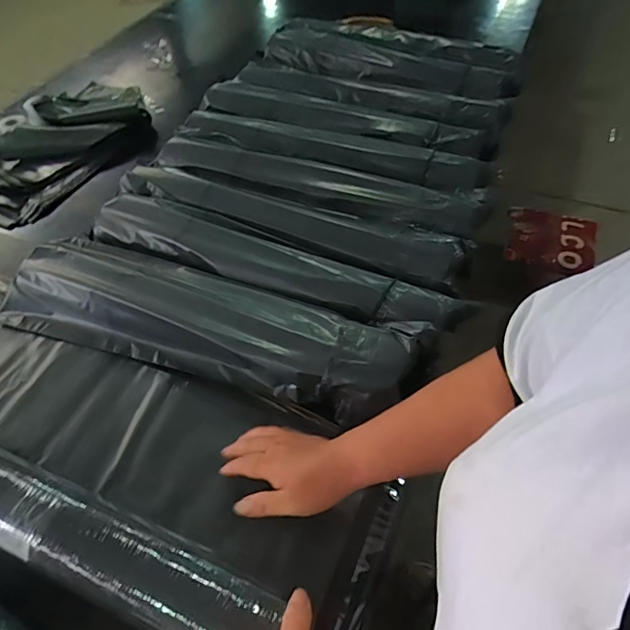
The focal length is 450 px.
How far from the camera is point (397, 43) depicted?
6.748 feet

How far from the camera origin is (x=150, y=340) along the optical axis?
26.19 inches

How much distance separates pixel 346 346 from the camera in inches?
23.25

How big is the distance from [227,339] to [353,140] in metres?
0.663

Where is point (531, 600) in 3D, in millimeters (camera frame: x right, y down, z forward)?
(107, 141, 223)

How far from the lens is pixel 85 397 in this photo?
0.647 m

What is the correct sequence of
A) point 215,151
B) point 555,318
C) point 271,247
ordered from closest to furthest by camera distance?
point 555,318
point 271,247
point 215,151

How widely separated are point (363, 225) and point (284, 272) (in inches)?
7.62

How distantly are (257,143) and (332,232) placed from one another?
0.346 m

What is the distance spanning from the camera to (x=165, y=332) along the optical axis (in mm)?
647

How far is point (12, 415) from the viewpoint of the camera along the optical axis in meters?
0.623

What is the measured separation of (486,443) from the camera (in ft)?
0.963

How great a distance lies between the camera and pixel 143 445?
0.602 meters

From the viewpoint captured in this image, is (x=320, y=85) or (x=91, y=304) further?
(x=320, y=85)

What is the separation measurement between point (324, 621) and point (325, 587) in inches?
1.18

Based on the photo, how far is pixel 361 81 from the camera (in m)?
1.491

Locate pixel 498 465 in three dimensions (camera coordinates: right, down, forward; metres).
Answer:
(0.109, 0.089, 0.268)

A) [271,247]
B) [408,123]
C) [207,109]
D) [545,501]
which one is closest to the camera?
[545,501]

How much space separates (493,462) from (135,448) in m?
0.486

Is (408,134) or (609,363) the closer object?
(609,363)

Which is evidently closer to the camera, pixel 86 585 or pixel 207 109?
pixel 86 585

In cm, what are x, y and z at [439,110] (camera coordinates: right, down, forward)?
(39.6, -65.5, 144.2)

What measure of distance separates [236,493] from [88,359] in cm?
32.4
